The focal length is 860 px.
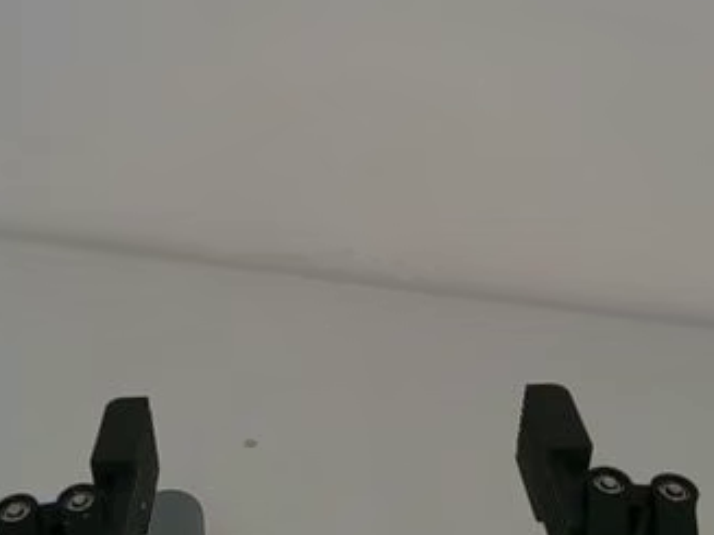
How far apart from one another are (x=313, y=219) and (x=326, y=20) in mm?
110

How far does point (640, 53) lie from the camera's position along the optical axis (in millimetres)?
400

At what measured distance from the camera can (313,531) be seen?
1.079ft

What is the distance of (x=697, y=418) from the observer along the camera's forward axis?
15.98 inches

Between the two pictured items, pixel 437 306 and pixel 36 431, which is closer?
pixel 36 431

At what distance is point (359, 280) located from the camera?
1.608 ft

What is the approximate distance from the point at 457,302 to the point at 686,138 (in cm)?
14.1

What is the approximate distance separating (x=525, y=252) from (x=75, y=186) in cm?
25.8

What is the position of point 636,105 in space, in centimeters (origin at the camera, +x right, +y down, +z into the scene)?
(13.0, -7.5, 41.3)

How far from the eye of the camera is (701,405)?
0.416 meters

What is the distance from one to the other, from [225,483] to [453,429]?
0.106 metres

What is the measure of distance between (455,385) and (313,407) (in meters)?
0.071

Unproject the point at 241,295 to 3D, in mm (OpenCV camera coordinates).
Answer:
(-63, 16, 465)

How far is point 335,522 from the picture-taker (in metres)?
0.333

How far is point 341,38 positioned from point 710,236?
0.685 ft

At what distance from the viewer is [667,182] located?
430 mm

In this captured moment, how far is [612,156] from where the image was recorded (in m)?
0.428

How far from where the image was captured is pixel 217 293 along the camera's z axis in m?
0.465

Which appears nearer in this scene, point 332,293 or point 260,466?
point 260,466

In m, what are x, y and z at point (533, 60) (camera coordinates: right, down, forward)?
(0.082, -0.096, 0.411)
